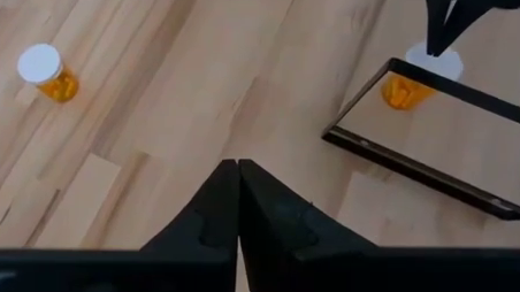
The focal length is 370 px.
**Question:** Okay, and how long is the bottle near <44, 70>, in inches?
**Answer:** 2.9 inches

